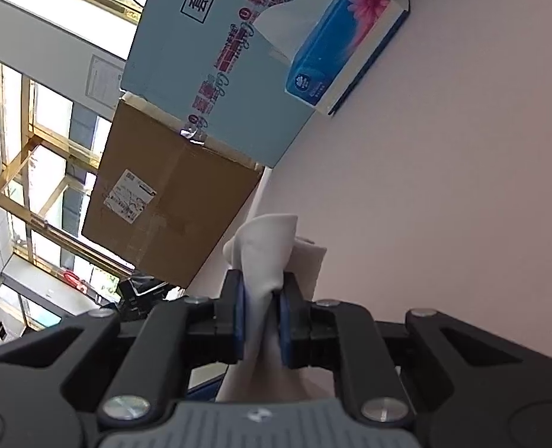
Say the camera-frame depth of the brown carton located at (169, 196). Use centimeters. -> Roughly 81.4 centimeters
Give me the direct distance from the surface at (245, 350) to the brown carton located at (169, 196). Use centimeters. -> Roughly 73.0 centimeters
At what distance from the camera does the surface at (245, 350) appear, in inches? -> Roughly 4.5 inches
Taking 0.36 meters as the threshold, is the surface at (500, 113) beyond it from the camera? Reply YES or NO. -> NO
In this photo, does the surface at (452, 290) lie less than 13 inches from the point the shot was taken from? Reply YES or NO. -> YES
